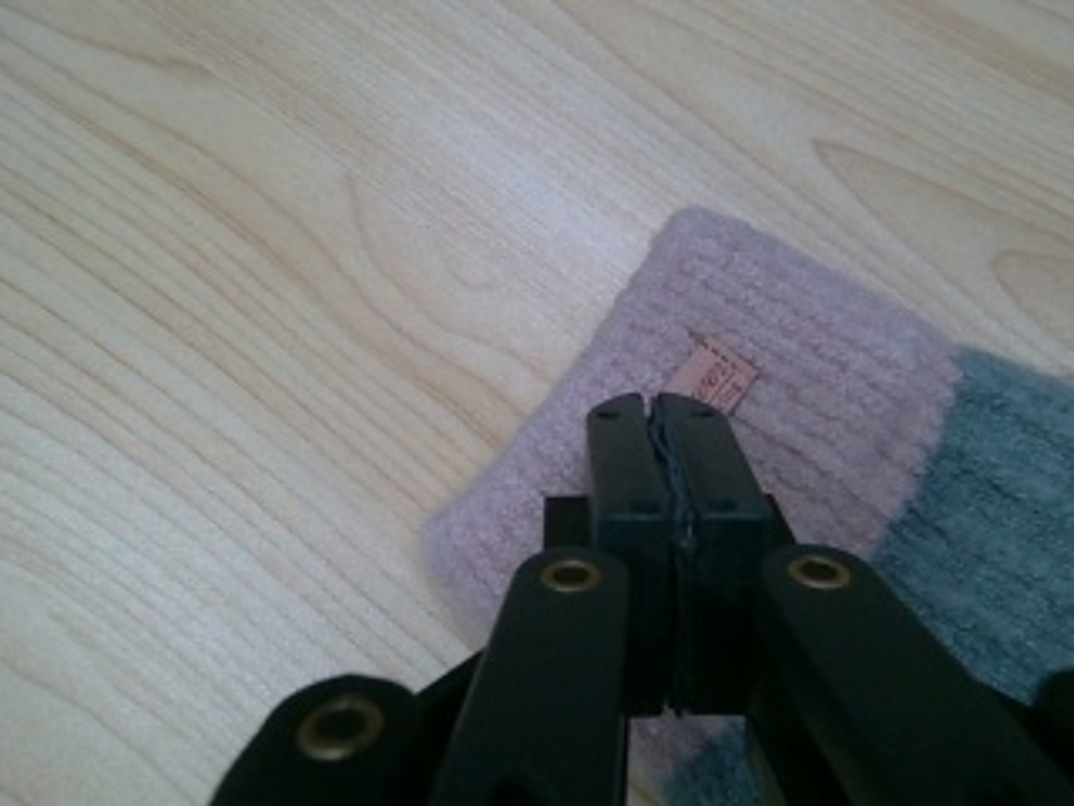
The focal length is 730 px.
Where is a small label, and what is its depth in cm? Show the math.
Position in the image: (713, 377)
Endpoints: (687, 362), (738, 400)
Size in the image = sqrt((738 - 687)^2 + (400 - 362)^2) = 64 px
True size: about 1.0 cm
Distance from the camera = focal length * true size / size in the image = 730 * 1.0 / 64 = 11.4 cm
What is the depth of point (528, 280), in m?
0.141
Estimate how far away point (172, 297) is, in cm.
14.5
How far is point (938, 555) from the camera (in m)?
0.120
